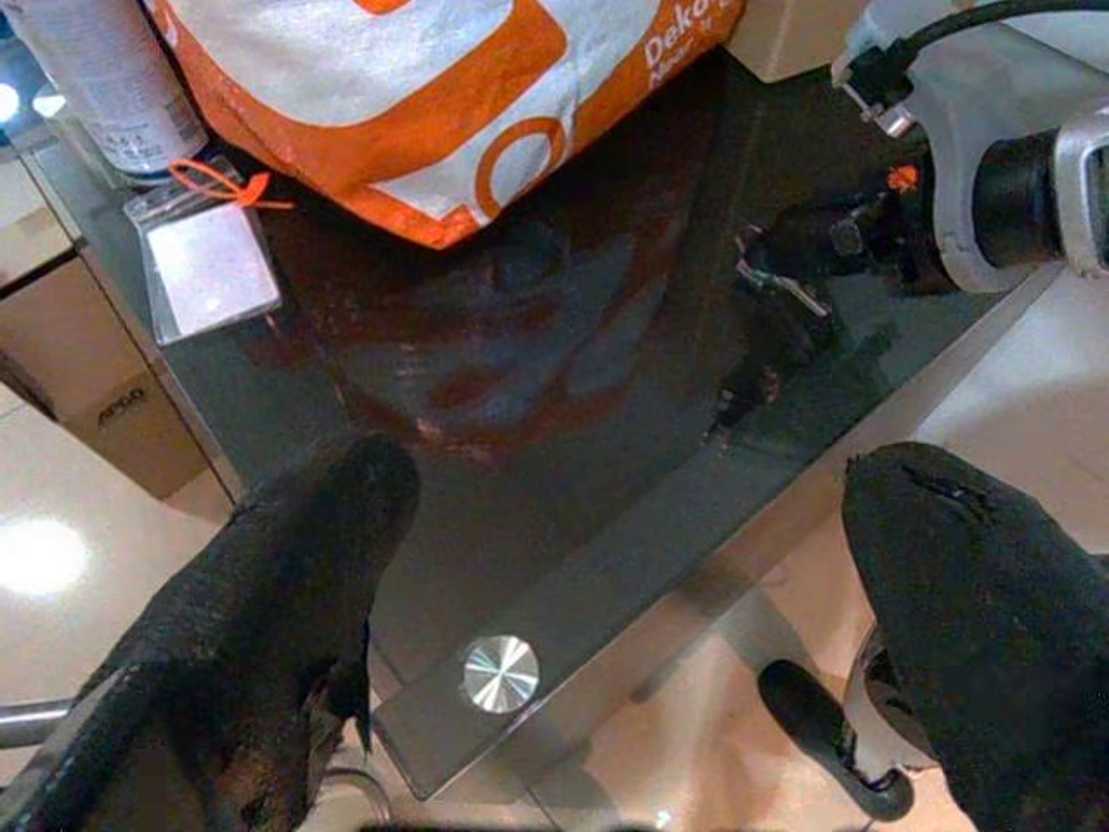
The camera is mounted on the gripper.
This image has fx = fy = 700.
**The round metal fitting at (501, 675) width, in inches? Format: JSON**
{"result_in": 1.1}

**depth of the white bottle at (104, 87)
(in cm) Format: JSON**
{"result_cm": 33.4}

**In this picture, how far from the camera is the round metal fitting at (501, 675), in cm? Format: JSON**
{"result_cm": 27.0}

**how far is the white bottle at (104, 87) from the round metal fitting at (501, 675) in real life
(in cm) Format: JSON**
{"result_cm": 33.3}

